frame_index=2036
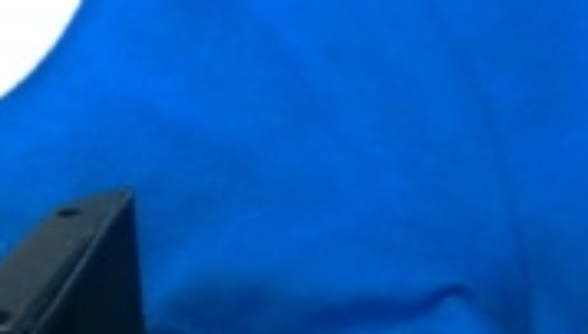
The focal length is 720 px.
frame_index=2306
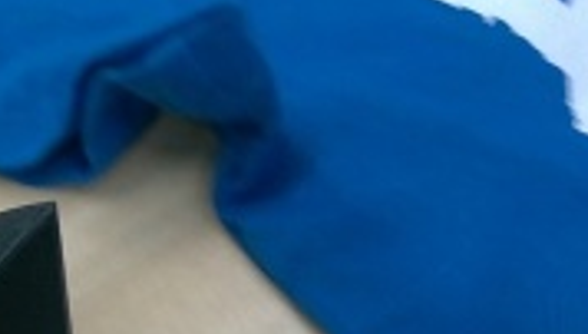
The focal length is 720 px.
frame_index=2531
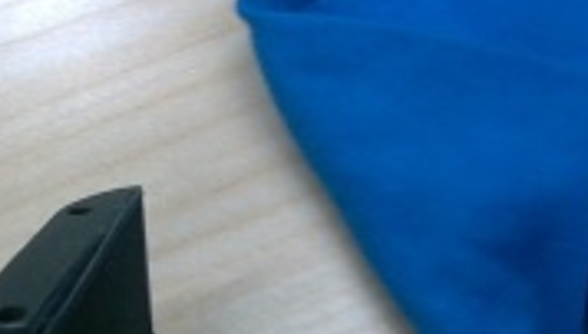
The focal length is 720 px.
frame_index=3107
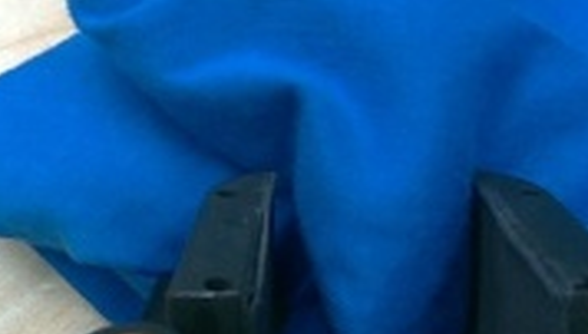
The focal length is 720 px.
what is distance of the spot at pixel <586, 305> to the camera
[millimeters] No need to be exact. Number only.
67
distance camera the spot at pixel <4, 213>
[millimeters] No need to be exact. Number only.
105
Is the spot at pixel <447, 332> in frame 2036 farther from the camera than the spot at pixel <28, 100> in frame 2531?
no
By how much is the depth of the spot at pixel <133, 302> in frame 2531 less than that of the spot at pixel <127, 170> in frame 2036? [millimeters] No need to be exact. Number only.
25
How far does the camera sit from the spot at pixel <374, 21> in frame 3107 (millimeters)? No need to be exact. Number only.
100
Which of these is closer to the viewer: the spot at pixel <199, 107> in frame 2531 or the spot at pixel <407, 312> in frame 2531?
spot at pixel <407, 312> in frame 2531
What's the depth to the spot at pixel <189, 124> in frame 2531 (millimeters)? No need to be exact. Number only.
135
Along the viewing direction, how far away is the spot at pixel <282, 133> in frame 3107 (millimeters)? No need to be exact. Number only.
102
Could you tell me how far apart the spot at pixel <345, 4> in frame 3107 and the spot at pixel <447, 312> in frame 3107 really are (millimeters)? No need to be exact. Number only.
45
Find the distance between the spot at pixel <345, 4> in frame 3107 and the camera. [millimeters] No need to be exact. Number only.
102
